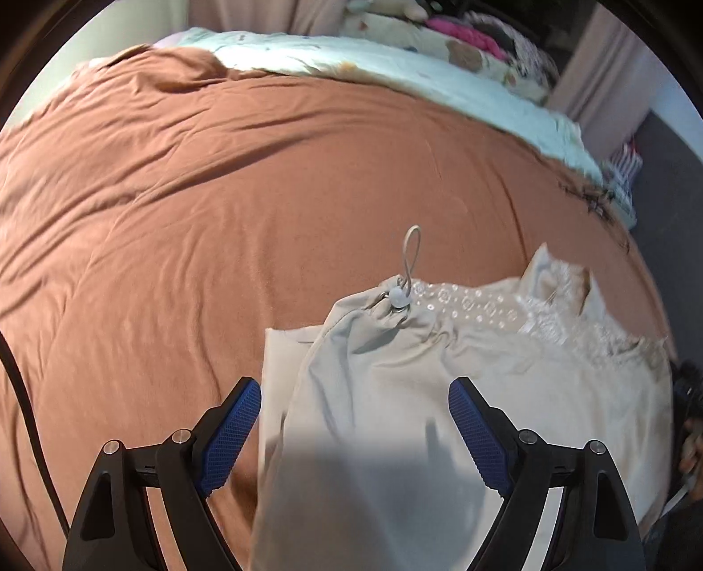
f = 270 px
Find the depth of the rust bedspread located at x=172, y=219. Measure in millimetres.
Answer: 224 mm
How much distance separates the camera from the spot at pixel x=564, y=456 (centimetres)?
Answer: 5.2 cm
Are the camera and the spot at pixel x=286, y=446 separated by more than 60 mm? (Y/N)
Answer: Y
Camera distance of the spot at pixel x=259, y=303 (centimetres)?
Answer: 19.6 cm
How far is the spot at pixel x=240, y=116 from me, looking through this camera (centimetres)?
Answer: 34.6 cm
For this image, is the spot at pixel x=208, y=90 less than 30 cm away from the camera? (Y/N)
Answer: N
